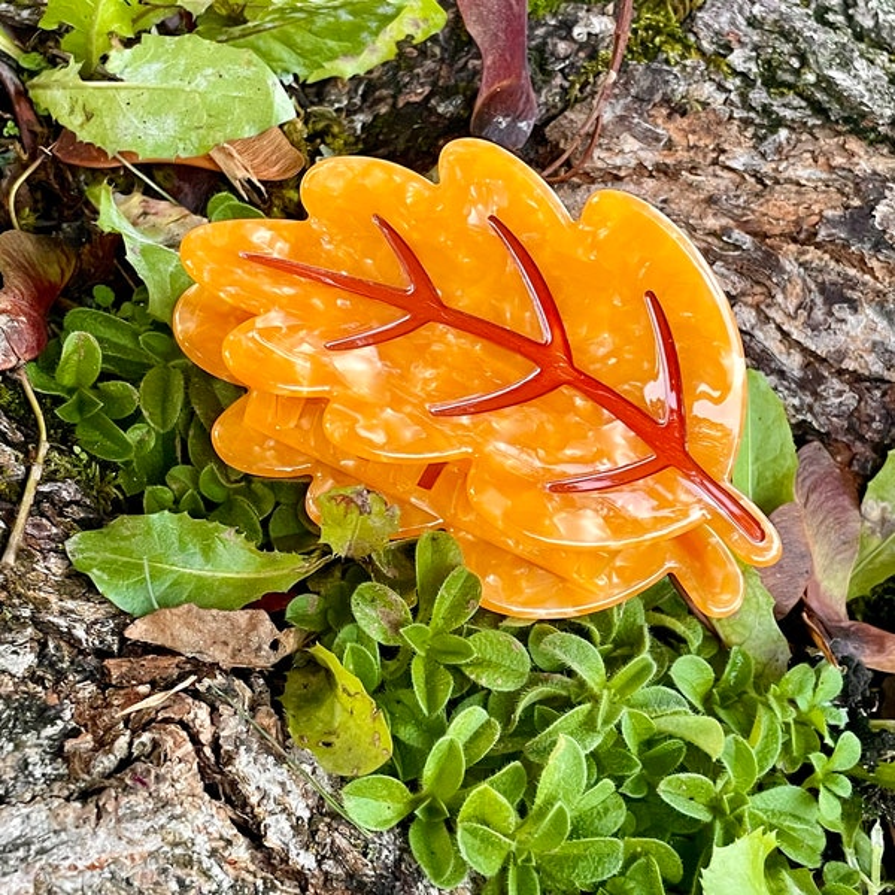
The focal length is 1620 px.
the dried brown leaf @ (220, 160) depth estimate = 242 millimeters.
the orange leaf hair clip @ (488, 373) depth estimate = 221 millimeters.
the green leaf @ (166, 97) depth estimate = 232 millimeters.
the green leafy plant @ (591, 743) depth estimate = 219 millimeters.
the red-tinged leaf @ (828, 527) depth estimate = 256 millimeters.
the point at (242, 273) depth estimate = 219 millimeters.
